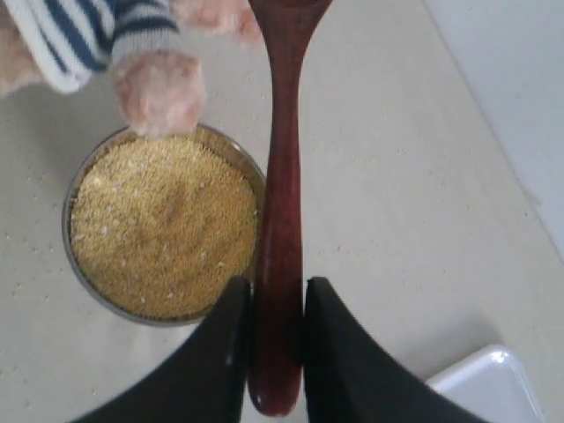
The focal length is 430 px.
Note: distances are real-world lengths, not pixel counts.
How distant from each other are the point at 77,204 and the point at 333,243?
220mm

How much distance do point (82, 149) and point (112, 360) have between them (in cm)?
16.0

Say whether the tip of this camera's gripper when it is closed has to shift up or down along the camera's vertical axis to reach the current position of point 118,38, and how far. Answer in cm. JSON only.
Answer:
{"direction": "up", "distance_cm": 11.2}

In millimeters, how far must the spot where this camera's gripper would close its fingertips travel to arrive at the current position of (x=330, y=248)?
283

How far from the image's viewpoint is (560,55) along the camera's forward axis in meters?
0.430

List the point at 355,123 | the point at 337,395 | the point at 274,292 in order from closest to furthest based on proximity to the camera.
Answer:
the point at 337,395
the point at 274,292
the point at 355,123

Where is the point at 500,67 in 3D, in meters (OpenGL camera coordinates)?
(0.244, 0.139, -0.487)

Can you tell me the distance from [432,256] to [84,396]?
327mm

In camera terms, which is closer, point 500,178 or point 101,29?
point 101,29

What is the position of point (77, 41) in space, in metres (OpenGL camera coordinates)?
(-0.102, 0.076, -0.221)

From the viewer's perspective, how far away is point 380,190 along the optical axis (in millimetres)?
438

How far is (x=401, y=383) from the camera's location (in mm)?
70

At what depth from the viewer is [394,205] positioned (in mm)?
440

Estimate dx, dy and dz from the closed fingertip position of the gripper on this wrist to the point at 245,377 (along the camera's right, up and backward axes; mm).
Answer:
(-7, -10, 22)

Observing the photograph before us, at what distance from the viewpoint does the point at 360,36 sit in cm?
49.0

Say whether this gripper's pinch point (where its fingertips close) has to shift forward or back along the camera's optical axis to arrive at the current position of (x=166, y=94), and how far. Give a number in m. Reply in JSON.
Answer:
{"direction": "forward", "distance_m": 0.084}

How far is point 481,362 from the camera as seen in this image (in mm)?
416

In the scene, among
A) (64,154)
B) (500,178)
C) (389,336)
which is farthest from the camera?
(500,178)

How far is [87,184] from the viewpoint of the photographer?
28.5 cm

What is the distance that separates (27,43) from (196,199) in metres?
0.149

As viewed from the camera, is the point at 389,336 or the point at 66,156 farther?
the point at 389,336

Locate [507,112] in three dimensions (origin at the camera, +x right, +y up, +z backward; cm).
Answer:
(25.8, 9.1, -49.9)

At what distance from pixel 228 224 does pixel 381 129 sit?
8.71 inches

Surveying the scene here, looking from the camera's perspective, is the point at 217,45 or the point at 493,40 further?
the point at 493,40

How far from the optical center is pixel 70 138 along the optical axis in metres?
0.341

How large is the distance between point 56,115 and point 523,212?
490 mm

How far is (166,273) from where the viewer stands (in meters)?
0.300
